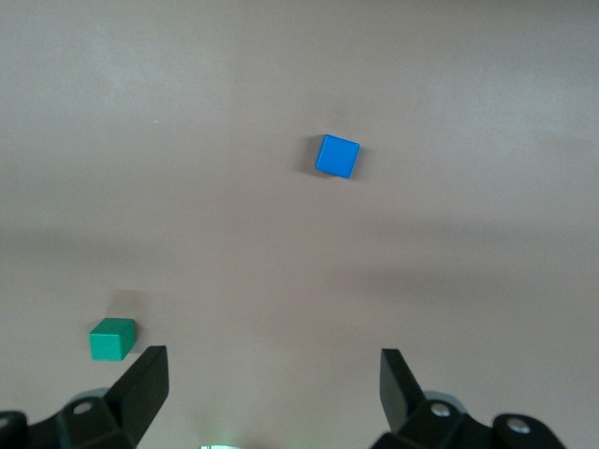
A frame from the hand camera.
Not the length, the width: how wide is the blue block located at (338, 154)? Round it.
About 0.05 meters across.
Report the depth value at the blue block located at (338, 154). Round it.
Around 0.50 meters.
